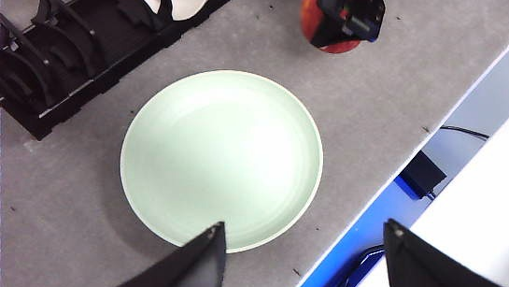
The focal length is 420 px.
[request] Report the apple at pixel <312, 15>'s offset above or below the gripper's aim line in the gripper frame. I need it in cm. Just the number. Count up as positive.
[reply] 4.8
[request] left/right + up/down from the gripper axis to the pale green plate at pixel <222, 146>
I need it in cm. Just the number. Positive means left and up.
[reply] (8.9, -8.4)
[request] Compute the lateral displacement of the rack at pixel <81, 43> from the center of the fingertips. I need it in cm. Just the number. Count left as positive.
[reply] 24.5
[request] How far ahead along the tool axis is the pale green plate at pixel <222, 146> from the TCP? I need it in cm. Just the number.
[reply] 31.1
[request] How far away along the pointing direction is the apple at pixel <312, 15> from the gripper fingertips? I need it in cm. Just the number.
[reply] 34.4
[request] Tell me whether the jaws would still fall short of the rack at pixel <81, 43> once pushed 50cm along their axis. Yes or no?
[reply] no
